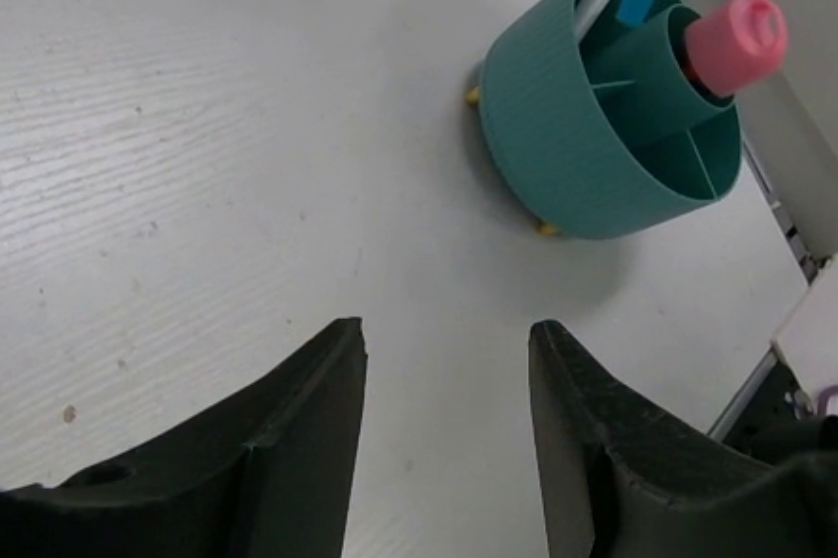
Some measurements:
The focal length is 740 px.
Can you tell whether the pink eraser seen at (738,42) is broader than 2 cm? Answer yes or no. Yes.
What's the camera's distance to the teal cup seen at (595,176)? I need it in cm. 38.2
